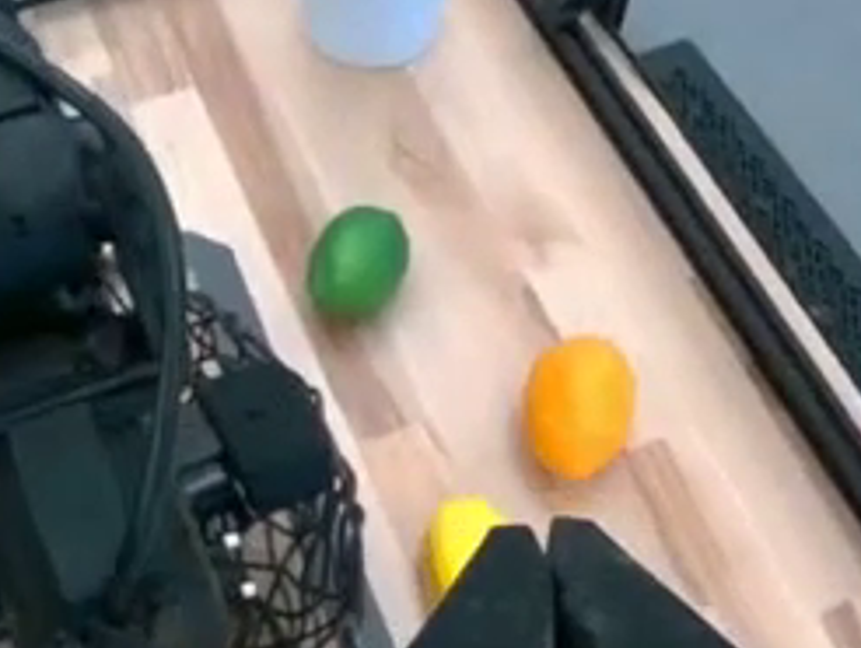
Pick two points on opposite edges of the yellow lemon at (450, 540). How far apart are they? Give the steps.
Physical size ≈ 4.4 cm
Opposite edges: (427, 570), (483, 498)
Size in the image = √((483 - 427)² + (570 - 498)²) = 91 px
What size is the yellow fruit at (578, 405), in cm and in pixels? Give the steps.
Physical size ≈ 7.4 cm
Opposite edges: (569, 479), (587, 336)
Size in the image = √((587 - 569)² + (479 - 336)²) = 144 px
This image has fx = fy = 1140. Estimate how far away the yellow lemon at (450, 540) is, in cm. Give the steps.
Distance from the camera = focal length × physical size / size in the image = 1140 × 4.4 / 91 = 55.1 cm
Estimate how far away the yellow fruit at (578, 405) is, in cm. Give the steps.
Distance from the camera = focal length × physical size / size in the image = 1140 × 7.4 / 144 = 58.6 cm
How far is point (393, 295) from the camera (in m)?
0.648
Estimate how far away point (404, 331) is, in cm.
63.8
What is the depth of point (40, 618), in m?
0.305
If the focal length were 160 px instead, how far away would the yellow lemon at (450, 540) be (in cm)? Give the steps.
Distance from the camera = focal length × physical size / size in the image = 160 × 4.4 / 91 = 7.7 cm
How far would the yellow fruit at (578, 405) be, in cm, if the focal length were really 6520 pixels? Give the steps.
Distance from the camera = focal length × physical size / size in the image = 6520 × 7.4 / 144 = 335.1 cm
